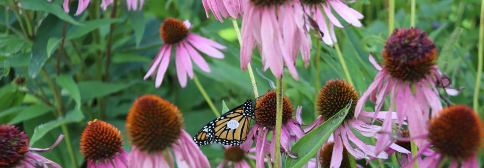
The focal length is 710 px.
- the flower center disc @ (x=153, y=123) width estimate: 3.5 cm
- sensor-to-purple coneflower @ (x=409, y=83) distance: 44.2 cm
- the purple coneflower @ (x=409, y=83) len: 7.8 cm
